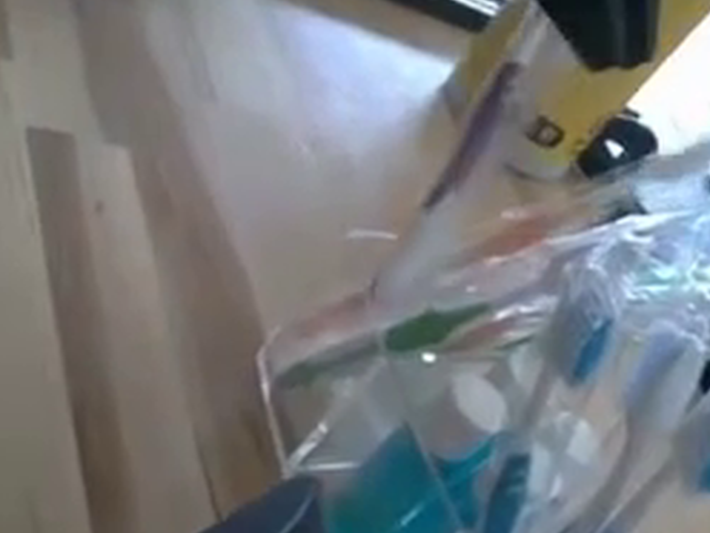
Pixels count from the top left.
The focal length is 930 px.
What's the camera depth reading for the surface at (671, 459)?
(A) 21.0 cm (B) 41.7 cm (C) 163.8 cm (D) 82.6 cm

A

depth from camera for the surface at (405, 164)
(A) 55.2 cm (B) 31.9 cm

A

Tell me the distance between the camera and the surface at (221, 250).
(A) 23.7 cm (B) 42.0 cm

B

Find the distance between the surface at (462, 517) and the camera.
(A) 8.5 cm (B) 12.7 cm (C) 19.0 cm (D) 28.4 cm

D

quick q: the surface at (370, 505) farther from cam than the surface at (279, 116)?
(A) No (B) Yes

A

